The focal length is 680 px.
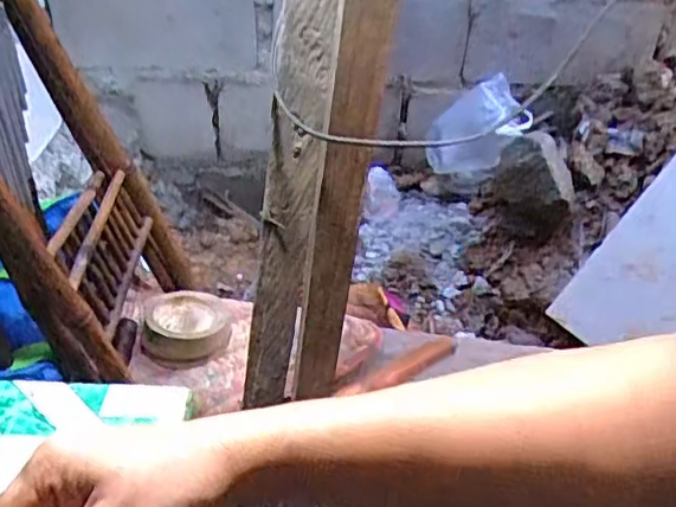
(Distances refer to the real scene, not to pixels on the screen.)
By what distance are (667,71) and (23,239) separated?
4.529 feet

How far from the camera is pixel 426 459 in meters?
0.301

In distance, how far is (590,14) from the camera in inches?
59.80

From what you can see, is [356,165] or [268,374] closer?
[356,165]

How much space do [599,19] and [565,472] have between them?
1409mm

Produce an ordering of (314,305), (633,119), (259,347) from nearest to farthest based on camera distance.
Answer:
(314,305)
(259,347)
(633,119)

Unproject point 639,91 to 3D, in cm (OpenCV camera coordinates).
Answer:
(65.1, -34.9, 147.2)

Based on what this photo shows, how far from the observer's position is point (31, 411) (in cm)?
41.9

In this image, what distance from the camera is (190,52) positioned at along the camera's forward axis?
1.474m

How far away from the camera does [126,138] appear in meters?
1.521

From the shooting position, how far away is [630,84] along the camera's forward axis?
1493 millimetres

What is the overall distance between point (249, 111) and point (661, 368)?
48.79 inches

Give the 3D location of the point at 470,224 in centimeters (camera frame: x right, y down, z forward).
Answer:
(26.7, -5.9, 137.7)

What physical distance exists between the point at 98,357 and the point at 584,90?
1177 millimetres

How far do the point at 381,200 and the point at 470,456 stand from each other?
1.213 m

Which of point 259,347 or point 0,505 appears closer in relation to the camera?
point 0,505

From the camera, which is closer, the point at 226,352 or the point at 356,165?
the point at 356,165

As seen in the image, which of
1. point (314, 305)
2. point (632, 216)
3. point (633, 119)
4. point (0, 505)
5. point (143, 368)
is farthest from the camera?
point (633, 119)

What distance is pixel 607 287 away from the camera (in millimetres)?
1179

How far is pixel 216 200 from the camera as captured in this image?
158.4 centimetres

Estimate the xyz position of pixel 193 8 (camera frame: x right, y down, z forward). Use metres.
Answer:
(-0.321, -0.544, 1.519)

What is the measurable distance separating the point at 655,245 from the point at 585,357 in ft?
3.119

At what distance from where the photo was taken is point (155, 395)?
43.1 cm
